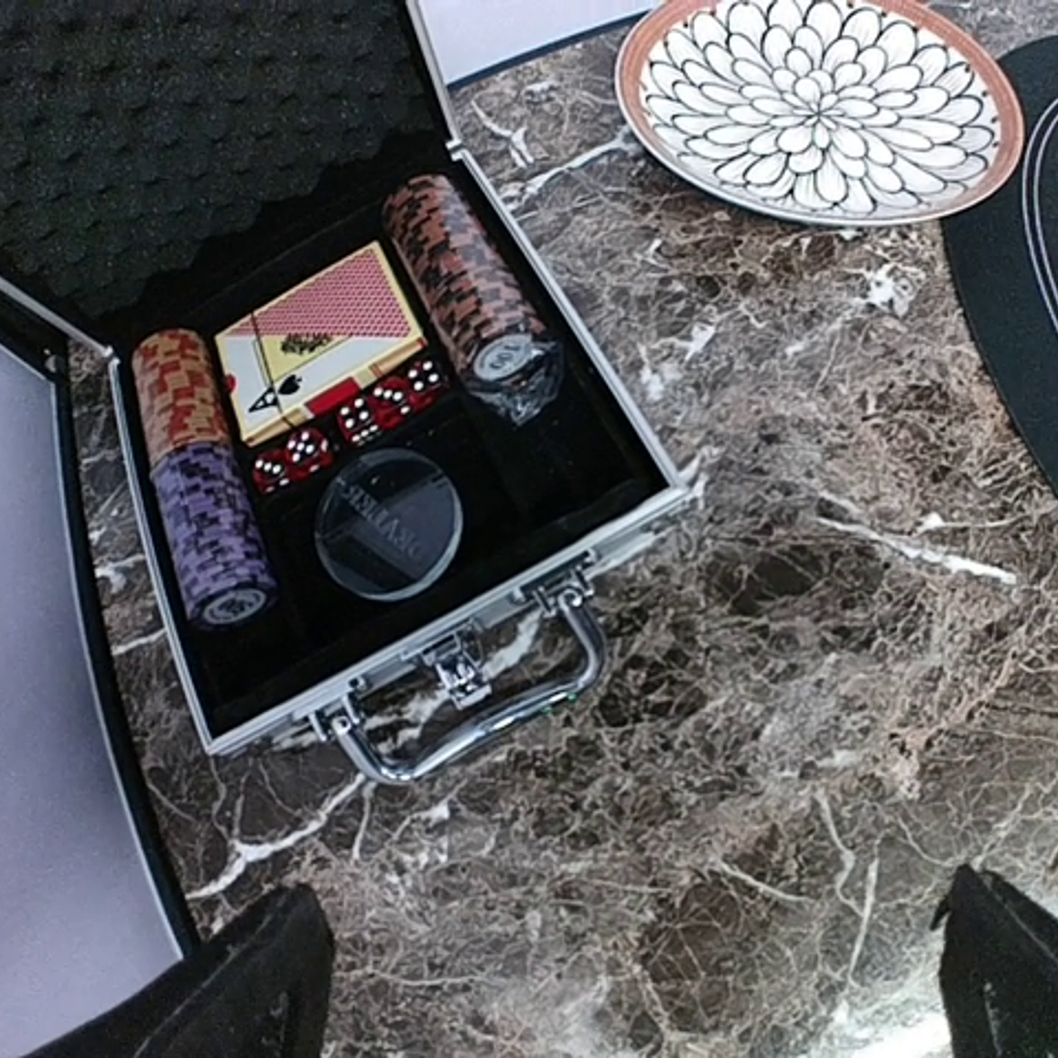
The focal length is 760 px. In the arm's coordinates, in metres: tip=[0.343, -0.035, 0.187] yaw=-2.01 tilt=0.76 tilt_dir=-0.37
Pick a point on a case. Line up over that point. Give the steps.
Case: at (148, 166)
Spot straight below the gripper: (667, 845)
Gap right in the image ≈ -0.196 m
Gap up in the image ≈ 0.244 m
Image right, in the arm's axes = (cos(yaw), sin(yaw)) = (cos(-2.01), sin(-2.01)) = (-0.425, -0.905)
Image up, in the arm's axes = (-sin(yaw), cos(yaw)) = (0.905, -0.425)
Move = gap right × image right + gap up × image up = -0.196 × (-0.425, -0.905) + 0.244 × (0.905, -0.425) = (0.304, 0.074) m
Target = tip + move = (0.343, -0.035) + (0.304, 0.074) = (0.647, 0.039) m
Distance to move = √(0.304² + 0.074²) = 0.313 m
Lined up before the move (within 0.02 m)? 0.313 ≥ 0.02, so no
